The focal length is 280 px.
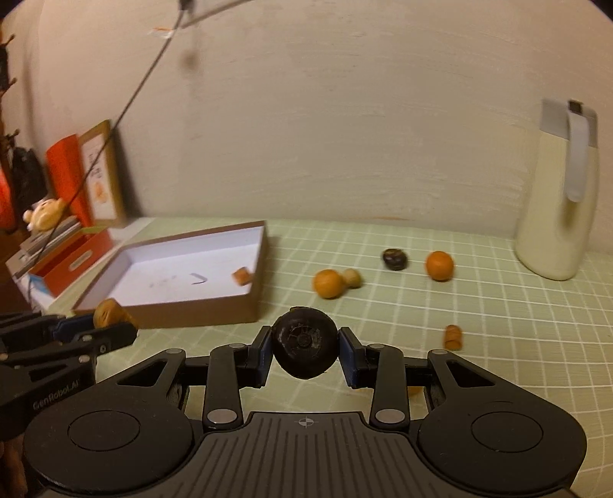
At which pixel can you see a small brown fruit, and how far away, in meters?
(453,337), 0.277 meters

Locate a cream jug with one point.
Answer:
(558,192)

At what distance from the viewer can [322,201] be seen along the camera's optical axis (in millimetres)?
587

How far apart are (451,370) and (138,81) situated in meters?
0.86

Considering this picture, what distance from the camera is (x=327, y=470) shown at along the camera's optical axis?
0.04 m

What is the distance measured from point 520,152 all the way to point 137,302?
2.350 feet

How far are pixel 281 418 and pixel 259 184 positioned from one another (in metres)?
0.61

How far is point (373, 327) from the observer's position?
1.094 feet

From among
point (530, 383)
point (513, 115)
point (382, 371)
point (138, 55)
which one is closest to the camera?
point (382, 371)

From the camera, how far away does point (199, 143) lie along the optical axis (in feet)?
2.00

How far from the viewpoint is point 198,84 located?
520 millimetres

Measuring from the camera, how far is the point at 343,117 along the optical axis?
471 millimetres

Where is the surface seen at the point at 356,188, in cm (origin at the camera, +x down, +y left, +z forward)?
(-15.0, -9.9, 54.3)

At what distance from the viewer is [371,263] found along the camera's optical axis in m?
0.44

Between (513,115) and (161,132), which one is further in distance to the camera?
(161,132)

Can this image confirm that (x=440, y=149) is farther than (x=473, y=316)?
Yes

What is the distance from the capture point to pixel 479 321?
0.31m

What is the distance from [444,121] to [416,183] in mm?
132

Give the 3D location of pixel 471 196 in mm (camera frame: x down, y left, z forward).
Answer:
(-126, -305, 456)

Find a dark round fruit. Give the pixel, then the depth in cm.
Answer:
(305,343), 13.2 cm

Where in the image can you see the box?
(199, 314)
